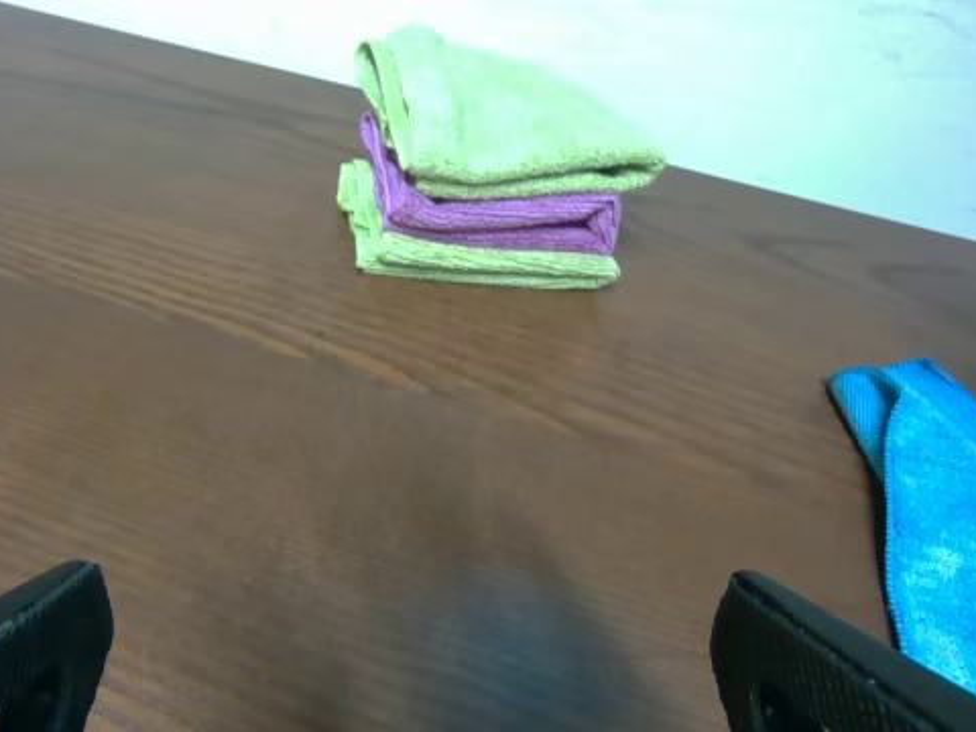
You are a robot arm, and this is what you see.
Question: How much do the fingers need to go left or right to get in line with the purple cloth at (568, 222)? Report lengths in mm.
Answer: right 93 mm

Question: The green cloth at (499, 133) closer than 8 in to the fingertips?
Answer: no

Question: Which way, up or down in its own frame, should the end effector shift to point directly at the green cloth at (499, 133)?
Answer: up

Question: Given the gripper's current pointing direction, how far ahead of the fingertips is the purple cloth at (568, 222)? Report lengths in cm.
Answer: 30.7 cm

